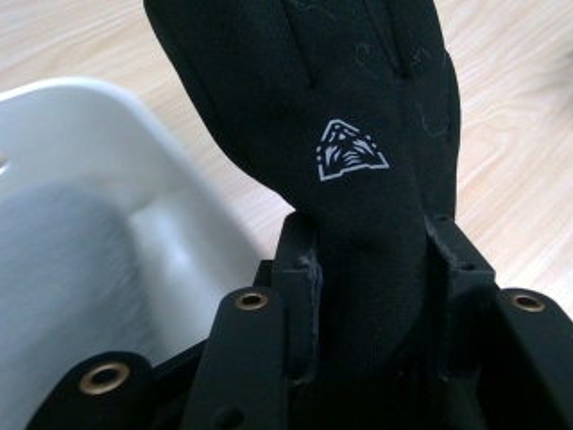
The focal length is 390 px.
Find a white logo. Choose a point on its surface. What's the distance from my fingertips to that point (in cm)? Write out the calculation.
Where the fingertips would meet: pixel (364, 241), depth ~ 11.4 cm
White logo: pixel (351, 151), depth ~ 8.8 cm
Forward = object depth - fingertip depth = 8.8 - 11.4 = -2.6 cm
Right of the fingertips ~ -0.5 cm
Down from the fingertips ~ -2.2 cm
Distance = sqrt(forward**2 + right**2 + down**2) = sqrt((-2.6)**2 + (-0.5)**2 + (-2.2)**2) = 3.4 cm
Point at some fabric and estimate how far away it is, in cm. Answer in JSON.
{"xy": [364, 269], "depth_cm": 8.5}
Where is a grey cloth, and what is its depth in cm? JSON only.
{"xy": [49, 276], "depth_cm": 22.8}
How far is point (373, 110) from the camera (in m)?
0.09
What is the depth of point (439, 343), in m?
0.08
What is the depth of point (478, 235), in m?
0.30
